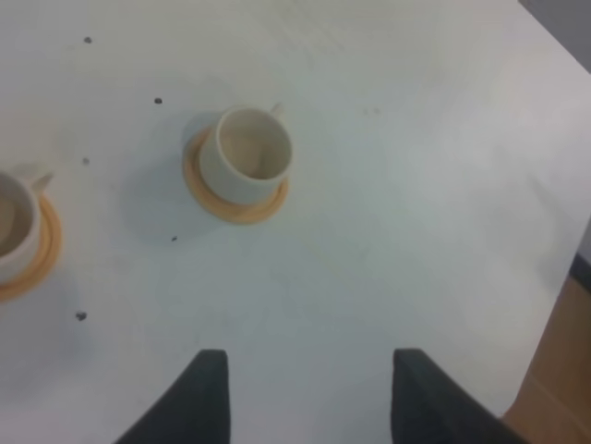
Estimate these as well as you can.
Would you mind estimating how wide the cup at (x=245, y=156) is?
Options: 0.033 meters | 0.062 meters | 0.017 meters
0.062 meters
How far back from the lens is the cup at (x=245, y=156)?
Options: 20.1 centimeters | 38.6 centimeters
38.6 centimeters
